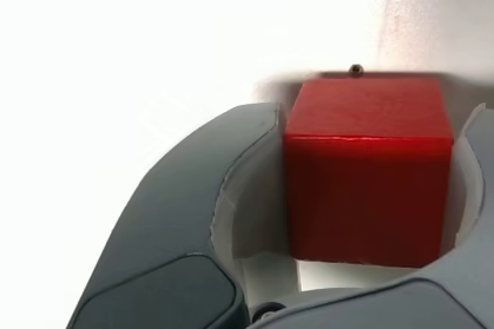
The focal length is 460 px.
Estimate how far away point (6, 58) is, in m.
0.175
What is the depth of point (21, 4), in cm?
16.3
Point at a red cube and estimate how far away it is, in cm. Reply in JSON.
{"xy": [367, 138], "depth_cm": 10.6}
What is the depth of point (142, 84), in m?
0.168
